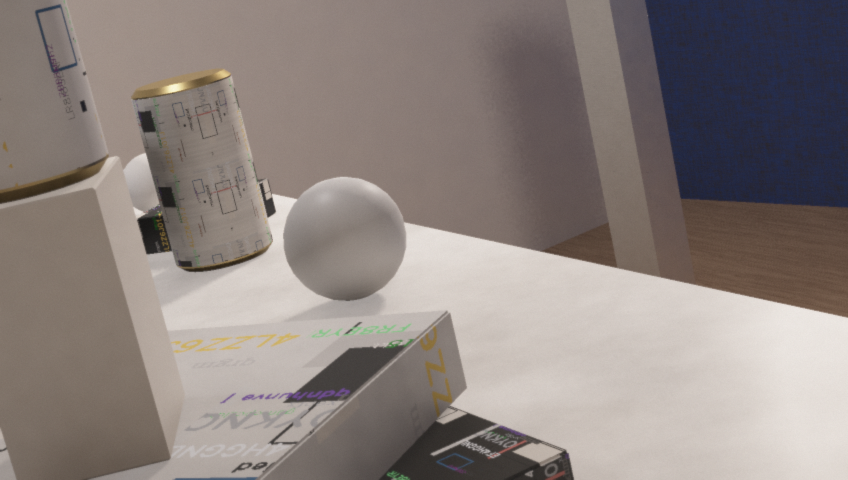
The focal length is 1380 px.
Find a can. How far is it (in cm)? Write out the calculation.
Position in the image: (202, 170)
Opposite edges: (178, 76), (226, 267)
Apparent span = √((226 - 178)² + (267 - 76)²) = 197 px
Real span ≈ 12.5 cm
Depth = focal length · real span / apparent span = 1380 · 12.5 / 197 = 87.6 cm
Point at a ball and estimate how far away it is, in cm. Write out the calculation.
Position in the image: (344, 238)
Opposite edges: (345, 177), (345, 300)
Apparent span = 300 - 177 = 123 px
Real span ≈ 6.5 cm
Depth = focal length · real span / apparent span = 1380 · 6.5 / 123 = 72.9 cm
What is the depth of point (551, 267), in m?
0.728
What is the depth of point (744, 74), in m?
4.239
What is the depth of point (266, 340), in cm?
55.4
